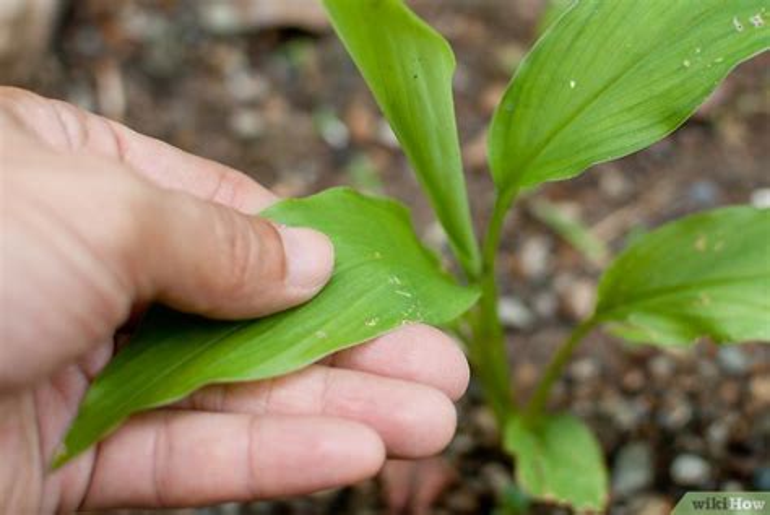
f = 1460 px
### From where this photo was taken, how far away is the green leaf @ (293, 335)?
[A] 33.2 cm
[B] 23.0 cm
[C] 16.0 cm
A

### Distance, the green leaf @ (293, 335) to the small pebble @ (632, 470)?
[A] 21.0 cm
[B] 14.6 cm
B

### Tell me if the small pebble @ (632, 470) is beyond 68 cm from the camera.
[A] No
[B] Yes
A

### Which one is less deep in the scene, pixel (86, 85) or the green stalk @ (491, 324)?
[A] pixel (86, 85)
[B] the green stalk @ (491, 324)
B

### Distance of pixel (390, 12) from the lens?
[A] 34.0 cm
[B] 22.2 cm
A

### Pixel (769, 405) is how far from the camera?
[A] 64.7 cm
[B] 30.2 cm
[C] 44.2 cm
C

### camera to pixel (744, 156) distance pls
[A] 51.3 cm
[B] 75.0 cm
A

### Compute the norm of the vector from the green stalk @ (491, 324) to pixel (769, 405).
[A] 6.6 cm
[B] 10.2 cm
B

